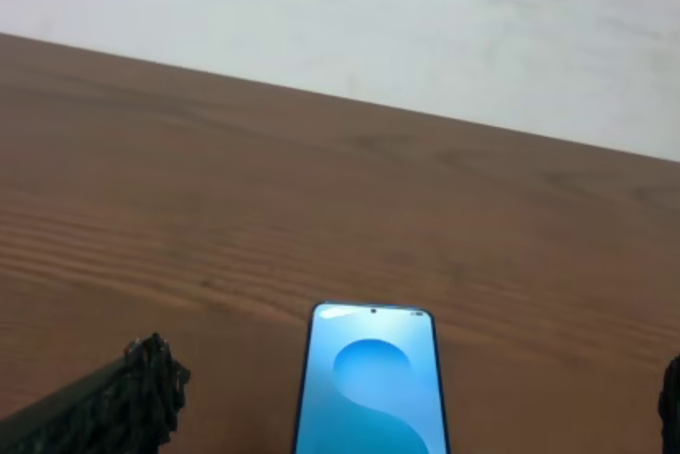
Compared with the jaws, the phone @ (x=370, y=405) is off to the left.
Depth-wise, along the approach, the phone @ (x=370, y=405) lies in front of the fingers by 12.3 cm.
